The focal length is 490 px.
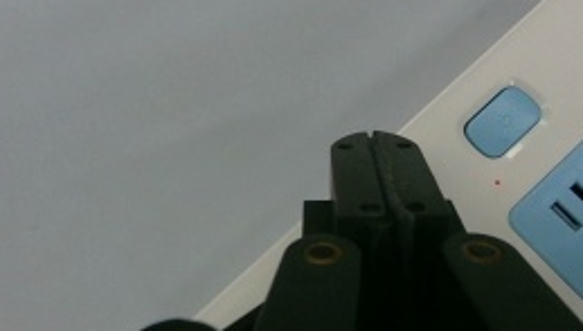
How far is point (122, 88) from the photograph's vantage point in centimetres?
17.1

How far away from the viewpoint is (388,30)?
15.6 centimetres

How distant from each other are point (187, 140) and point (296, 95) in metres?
0.038

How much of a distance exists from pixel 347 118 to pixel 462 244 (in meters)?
0.085

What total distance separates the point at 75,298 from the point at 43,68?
0.081 m

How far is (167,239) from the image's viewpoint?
0.156m

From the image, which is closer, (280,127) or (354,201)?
(354,201)

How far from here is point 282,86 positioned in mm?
159

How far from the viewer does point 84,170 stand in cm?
16.7

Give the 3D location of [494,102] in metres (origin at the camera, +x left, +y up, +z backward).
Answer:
(-0.049, 0.015, -0.115)

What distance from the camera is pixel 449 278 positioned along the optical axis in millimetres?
69

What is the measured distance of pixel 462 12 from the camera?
0.500 feet

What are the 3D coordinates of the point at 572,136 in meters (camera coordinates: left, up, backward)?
(-0.066, 0.007, -0.109)

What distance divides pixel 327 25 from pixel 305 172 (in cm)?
5.0

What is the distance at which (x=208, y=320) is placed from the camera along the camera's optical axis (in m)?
0.097

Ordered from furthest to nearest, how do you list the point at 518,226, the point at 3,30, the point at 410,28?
the point at 3,30, the point at 410,28, the point at 518,226

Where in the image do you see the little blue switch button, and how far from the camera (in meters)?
(505, 120), 0.113 meters
